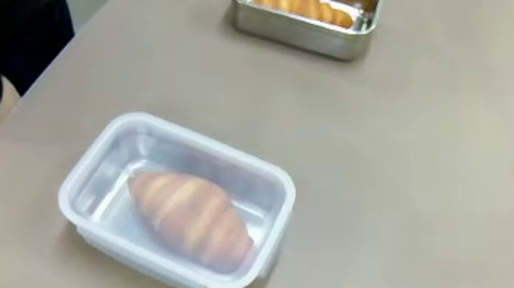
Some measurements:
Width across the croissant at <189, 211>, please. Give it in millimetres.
Approx. 70 millimetres
